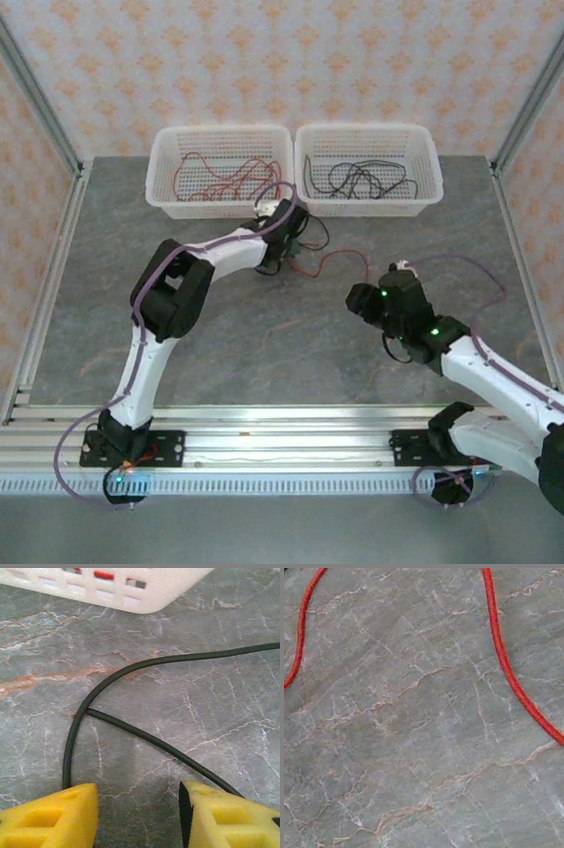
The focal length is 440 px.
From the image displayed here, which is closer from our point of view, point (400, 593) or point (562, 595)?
point (562, 595)

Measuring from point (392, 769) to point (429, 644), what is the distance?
6.2cm

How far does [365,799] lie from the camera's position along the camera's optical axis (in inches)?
8.35

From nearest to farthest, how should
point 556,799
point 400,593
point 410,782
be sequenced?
point 556,799, point 410,782, point 400,593

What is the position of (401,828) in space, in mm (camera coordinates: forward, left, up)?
(202, 10, -55)

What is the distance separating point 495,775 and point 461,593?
88 mm

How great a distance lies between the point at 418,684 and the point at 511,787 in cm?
6.4

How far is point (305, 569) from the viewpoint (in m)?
0.264

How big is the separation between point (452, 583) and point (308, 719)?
0.101m

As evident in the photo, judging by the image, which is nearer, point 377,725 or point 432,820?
point 432,820

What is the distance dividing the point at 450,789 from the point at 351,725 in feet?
0.202

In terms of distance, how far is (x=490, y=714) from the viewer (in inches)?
7.85

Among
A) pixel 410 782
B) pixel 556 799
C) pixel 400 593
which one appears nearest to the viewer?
pixel 556 799

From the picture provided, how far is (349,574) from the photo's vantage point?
0.249 meters

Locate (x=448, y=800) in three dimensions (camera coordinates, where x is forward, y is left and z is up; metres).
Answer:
(0.197, -0.011, -0.041)

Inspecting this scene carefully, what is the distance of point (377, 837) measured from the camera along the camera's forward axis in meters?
0.205

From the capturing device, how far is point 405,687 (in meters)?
0.218

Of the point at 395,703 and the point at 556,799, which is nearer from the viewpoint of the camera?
the point at 556,799

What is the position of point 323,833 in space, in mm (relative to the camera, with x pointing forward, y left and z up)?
(216, 51, -64)

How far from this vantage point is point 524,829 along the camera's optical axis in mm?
183

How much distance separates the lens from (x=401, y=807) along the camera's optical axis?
8.04 inches

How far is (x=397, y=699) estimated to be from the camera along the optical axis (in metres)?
0.218

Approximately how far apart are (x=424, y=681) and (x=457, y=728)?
0.094ft
